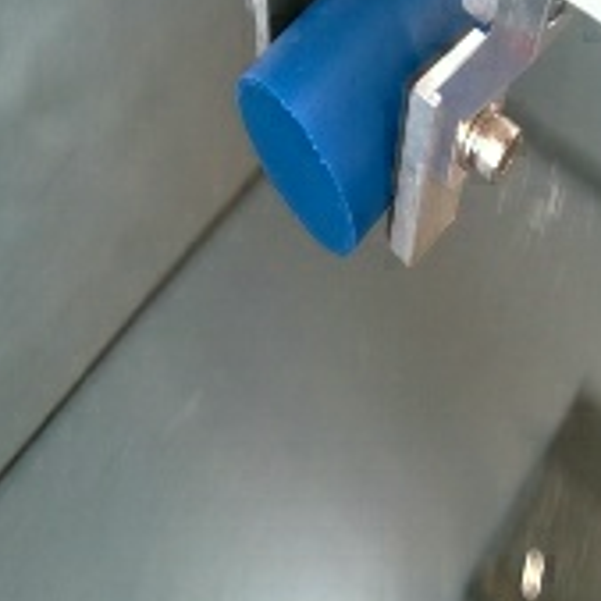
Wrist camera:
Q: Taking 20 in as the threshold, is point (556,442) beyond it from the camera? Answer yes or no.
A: no
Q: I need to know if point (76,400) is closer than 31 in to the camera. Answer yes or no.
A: yes
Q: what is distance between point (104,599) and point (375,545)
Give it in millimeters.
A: 163 mm
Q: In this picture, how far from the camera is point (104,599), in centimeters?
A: 33.9 cm
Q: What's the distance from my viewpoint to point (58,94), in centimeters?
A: 36.1 cm
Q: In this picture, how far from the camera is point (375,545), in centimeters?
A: 32.2 cm
